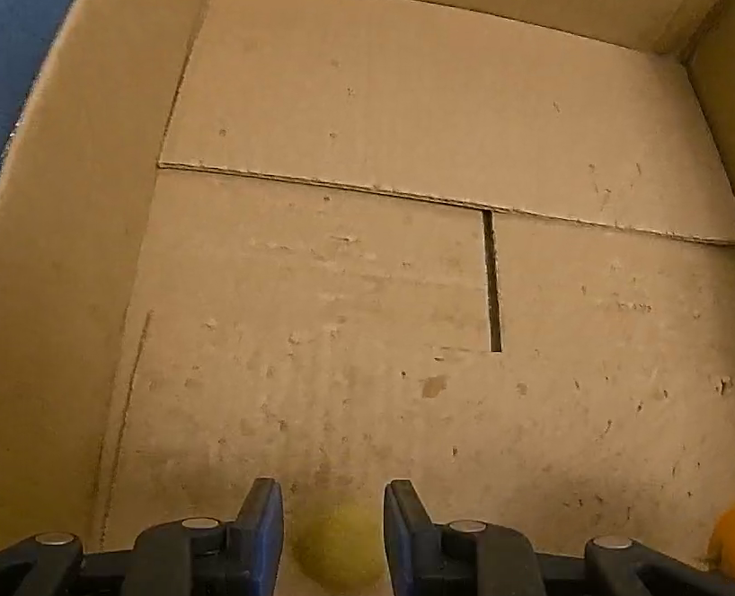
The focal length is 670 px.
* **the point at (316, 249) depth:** 0.25 m
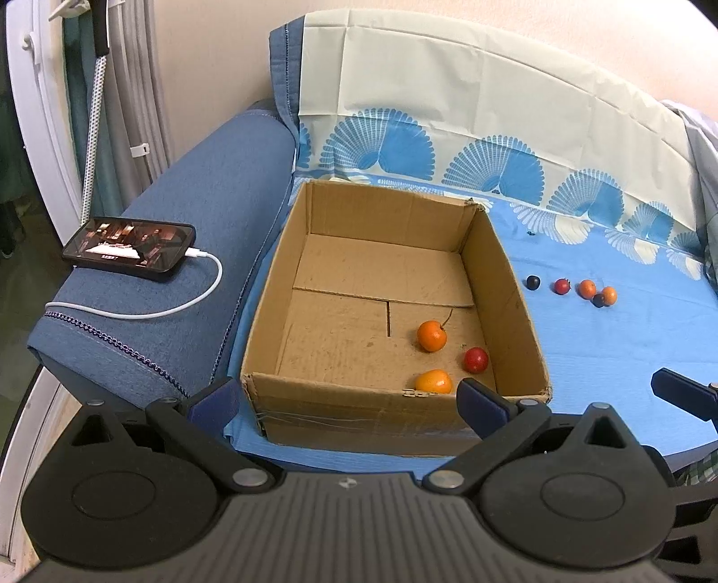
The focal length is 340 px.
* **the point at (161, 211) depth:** 0.36 m
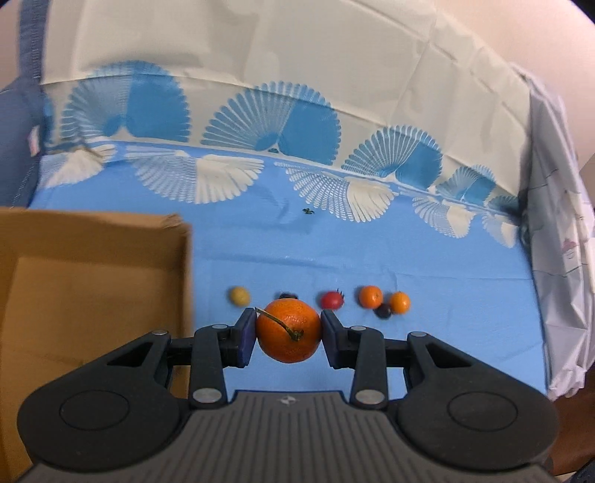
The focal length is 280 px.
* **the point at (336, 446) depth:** 0.04 m
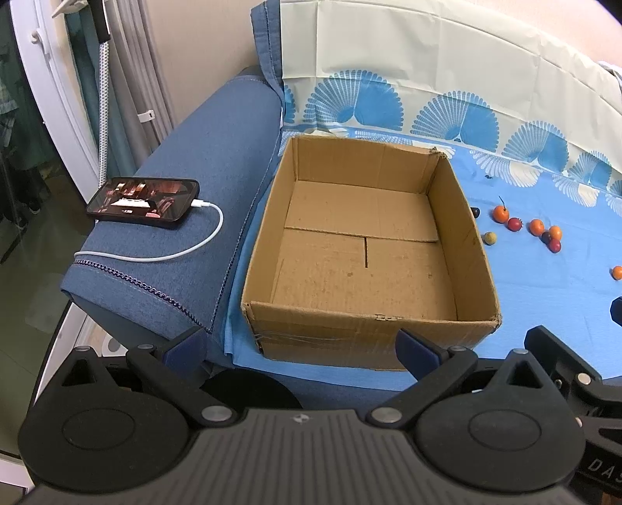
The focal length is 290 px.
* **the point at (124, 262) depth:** 0.27 m
